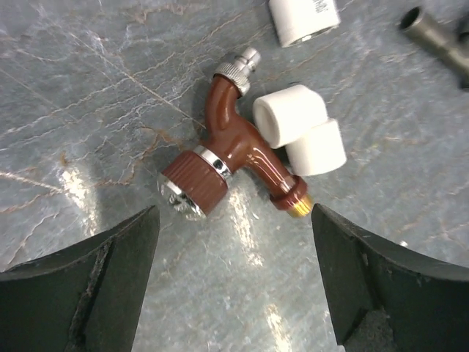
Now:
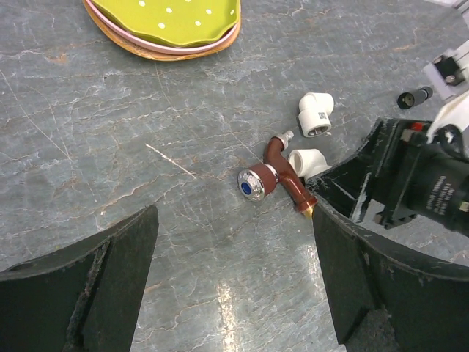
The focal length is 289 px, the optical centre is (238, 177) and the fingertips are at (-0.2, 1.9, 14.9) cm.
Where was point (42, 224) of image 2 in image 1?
out of view
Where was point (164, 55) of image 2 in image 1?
out of view
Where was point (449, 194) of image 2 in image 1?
out of view
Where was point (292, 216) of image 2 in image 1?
[266, 209]
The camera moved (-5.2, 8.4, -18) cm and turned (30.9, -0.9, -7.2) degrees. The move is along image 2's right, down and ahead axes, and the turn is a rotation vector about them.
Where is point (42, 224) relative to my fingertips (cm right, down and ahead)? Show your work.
In image 1: out of view, so can't triangulate
Depth by eye ≈ 26.0 cm
Right of the camera ≈ -18.0 cm
Down from the camera ≈ 4.3 cm
Offset = (right, down, depth) - fingertips = (-18.0, 4.3, 26.0) - (-0.2, 1.9, 14.9) = (-17.8, 2.4, 11.1) cm
Between the fingers? no
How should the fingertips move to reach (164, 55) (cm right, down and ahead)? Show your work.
In image 1: out of view, so can't triangulate
Depth by eye ≈ 33.3 cm
Right of the camera ≈ -8.6 cm
Down from the camera ≈ -14.2 cm
Offset = (right, down, depth) - fingertips = (-8.6, -14.2, 33.3) - (-0.2, 1.9, 14.9) = (-8.4, -16.1, 18.4) cm
Between the fingers? no
